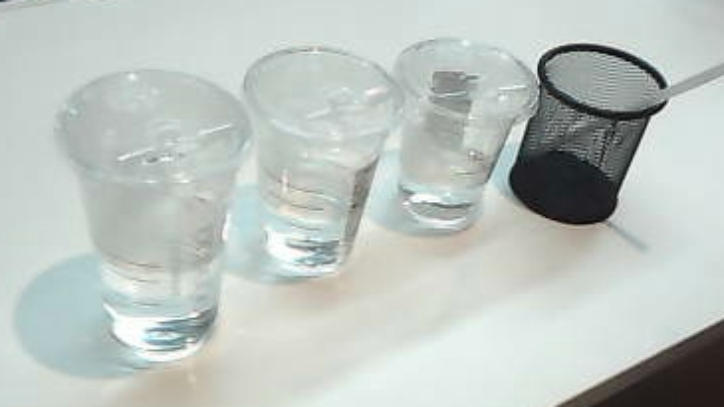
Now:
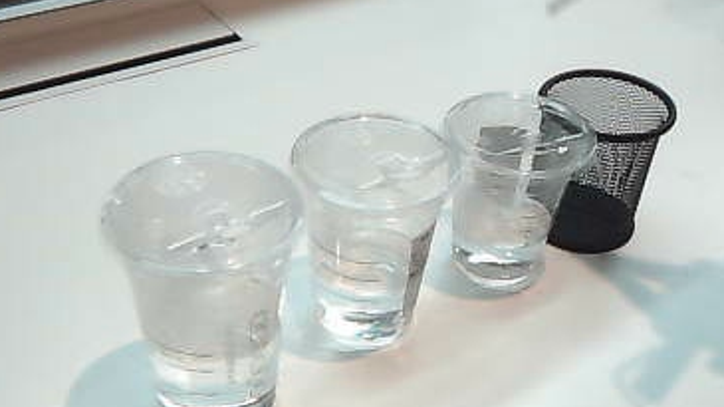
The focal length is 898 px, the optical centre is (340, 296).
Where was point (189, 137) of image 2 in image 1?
[147, 61]
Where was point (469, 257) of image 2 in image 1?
[411, 195]
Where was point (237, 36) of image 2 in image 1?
out of view
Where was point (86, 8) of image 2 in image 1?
out of view
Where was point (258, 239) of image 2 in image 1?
[206, 157]
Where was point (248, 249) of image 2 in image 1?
[196, 165]
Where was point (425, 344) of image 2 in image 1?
[364, 275]
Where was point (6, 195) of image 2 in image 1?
out of view
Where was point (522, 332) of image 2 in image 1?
[456, 269]
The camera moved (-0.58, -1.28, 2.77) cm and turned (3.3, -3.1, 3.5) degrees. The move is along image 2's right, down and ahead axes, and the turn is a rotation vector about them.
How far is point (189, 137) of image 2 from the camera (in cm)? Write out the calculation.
In image 1: (147, 61)
Lens distortion: small
With the camera's turn undone = (147, 61) rotated by (-3.3, 3.1, -3.5) degrees = (187, 128)
Parallax in y = 128 - 137 = -9 px, too small to triangulate
Depth by eye ~ 73.7 cm
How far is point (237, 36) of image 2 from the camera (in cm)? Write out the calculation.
In image 1: out of view, so can't triangulate
Depth by eye ~ 87.0 cm
